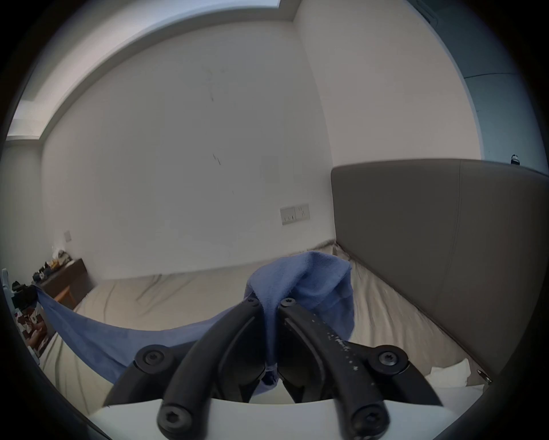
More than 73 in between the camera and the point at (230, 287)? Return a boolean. False
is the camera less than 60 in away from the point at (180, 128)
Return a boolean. True
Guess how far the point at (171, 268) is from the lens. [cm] 92.0 cm
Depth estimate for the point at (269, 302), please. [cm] 9.1 cm
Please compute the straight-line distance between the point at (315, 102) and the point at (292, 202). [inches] 26.3 in
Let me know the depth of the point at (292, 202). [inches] 37.3 in
